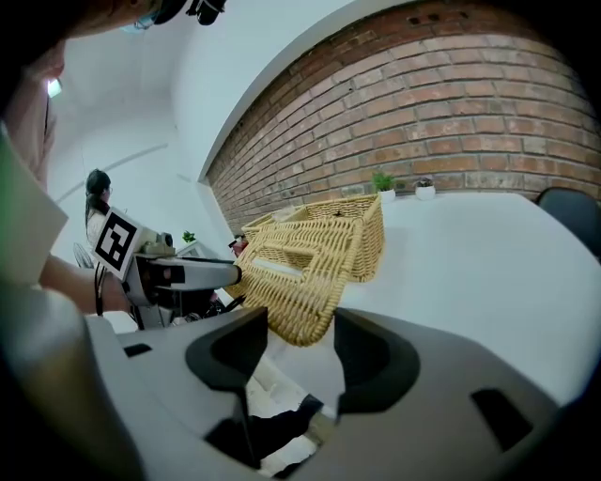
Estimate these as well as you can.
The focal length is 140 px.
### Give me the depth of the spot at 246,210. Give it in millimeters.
1293 millimetres.

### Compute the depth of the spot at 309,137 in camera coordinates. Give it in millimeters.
565 millimetres.

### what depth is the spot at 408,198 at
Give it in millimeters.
394 millimetres.

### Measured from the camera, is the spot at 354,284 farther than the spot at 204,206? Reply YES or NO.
NO.

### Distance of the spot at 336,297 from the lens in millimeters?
101 millimetres.

